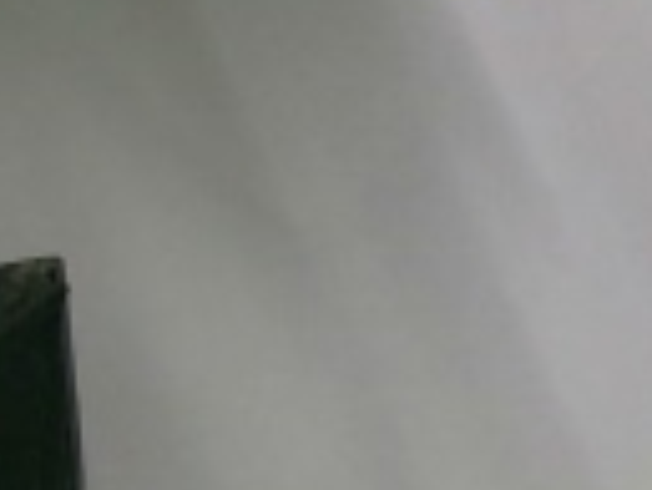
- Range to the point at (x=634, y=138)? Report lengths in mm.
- 241 millimetres
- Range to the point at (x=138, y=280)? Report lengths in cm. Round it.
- 16 centimetres
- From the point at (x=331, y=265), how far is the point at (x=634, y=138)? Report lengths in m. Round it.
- 0.10 metres
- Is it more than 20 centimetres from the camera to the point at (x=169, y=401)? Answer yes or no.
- no
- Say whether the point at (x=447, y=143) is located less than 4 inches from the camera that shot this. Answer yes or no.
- no
